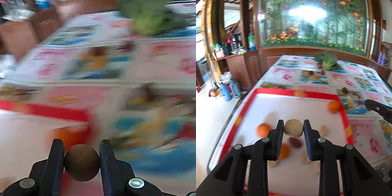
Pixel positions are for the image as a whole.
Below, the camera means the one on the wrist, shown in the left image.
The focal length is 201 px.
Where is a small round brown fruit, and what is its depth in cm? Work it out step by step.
Pixel: (82, 163)
Opposite edges: (67, 172), (97, 152)
Size in pixels = √((97 - 67)² + (172 - 152)²) = 36 px
Actual size ≈ 2.1 cm
Depth = focal length · actual size / size in pixels = 201 · 2.1 / 36 = 11.7 cm
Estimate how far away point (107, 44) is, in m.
0.437
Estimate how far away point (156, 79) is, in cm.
27.9
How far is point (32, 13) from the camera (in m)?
1.421
